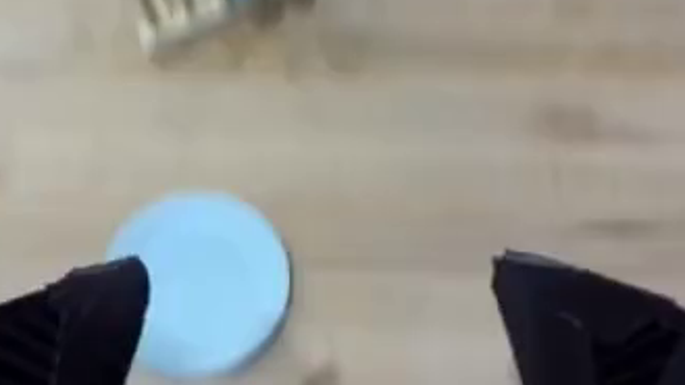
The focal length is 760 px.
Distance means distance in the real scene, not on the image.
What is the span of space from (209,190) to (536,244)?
20.7 centimetres

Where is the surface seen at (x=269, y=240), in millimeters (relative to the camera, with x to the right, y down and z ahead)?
(-45, 29, 464)

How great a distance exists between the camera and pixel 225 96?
0.508m

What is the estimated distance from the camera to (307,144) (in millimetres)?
495

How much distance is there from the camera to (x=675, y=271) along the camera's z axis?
1.520ft

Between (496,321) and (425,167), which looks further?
(425,167)

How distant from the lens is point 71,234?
47.4cm

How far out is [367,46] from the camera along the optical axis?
1.711 ft

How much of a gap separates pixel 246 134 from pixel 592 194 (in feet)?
0.730

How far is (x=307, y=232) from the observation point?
474mm

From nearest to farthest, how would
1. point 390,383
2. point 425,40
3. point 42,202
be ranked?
point 390,383, point 42,202, point 425,40

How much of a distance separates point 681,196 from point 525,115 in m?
0.108

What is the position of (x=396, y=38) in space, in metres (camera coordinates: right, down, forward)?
(0.036, -0.105, 0.523)

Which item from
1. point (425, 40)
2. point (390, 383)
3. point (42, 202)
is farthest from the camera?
point (425, 40)

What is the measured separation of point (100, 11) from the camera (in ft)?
1.750

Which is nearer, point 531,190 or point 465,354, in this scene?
point 465,354

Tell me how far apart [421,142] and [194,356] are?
0.643 ft

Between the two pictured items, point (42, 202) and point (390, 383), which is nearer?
point (390, 383)

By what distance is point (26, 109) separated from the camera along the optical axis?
506mm

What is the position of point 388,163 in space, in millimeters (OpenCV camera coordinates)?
(29, -19, 490)

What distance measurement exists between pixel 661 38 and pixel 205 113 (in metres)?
0.309

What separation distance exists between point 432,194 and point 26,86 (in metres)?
0.282

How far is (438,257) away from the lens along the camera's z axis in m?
0.467
